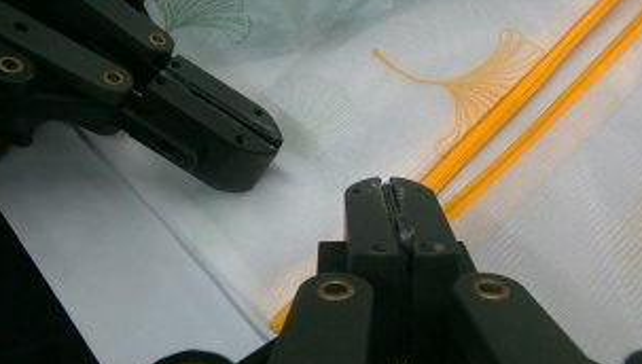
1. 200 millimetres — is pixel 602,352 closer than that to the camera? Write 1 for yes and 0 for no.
1
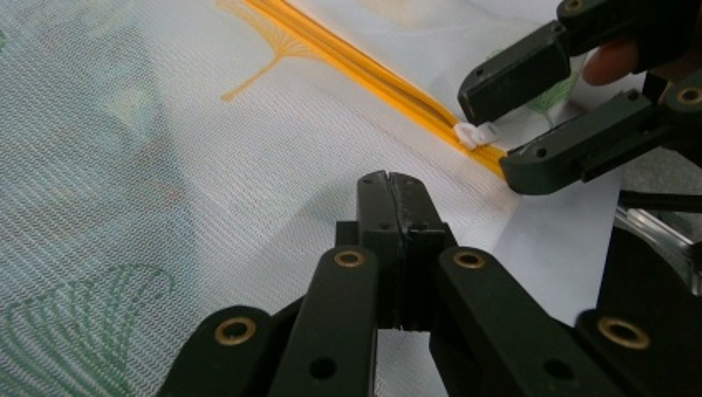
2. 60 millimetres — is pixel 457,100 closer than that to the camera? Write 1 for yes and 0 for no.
0
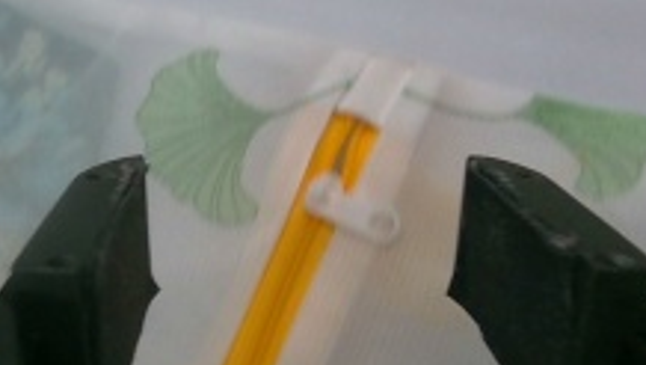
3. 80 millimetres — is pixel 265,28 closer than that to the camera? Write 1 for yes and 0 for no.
0
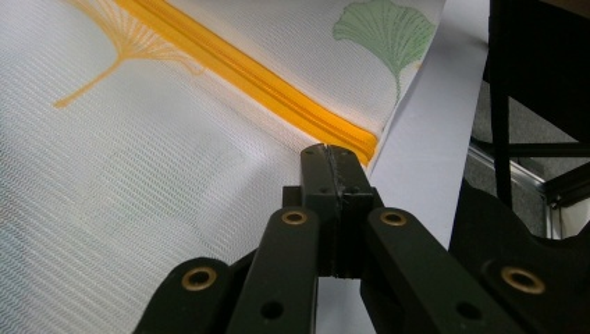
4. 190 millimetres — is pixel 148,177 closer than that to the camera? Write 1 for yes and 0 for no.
1
